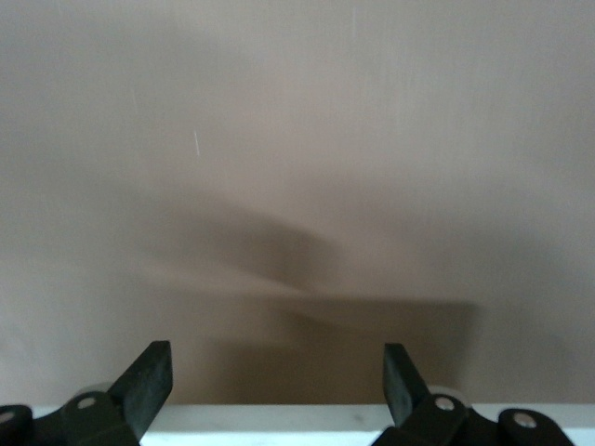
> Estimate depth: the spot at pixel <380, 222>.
7.9 inches
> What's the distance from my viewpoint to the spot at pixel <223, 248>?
8.1 inches
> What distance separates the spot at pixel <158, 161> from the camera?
7.3 inches
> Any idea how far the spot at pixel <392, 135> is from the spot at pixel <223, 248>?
4.3 inches
